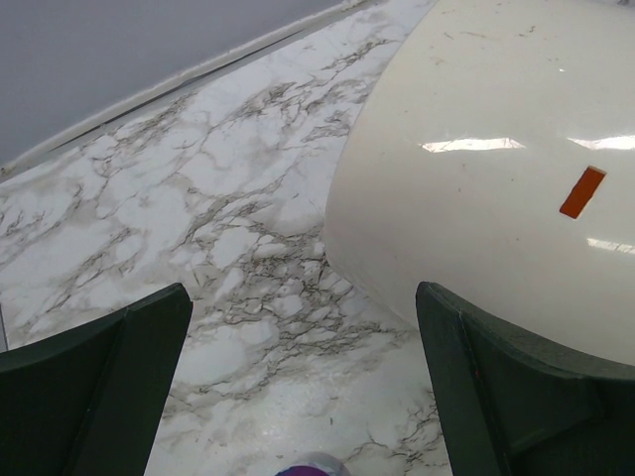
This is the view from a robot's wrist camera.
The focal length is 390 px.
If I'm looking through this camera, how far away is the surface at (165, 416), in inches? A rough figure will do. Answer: Close to 15 inches.
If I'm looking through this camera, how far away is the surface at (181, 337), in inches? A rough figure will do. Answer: Close to 6 inches.
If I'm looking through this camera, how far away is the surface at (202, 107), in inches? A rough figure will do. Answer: Close to 21 inches.
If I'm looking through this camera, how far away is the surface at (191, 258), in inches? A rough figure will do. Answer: Close to 17 inches.
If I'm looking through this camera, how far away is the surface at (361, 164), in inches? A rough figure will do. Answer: Close to 8 inches.
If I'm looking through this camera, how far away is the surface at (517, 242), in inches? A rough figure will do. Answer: Close to 7 inches.
